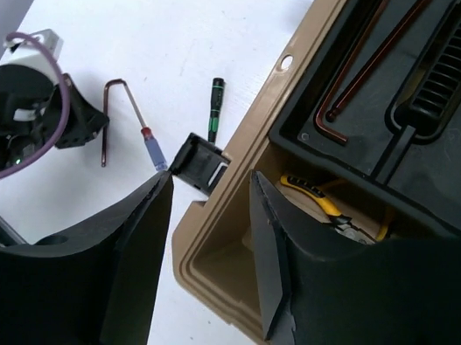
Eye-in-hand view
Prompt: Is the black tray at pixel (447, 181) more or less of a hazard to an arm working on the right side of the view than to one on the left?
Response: more

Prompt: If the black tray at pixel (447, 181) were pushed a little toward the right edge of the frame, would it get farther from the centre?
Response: yes

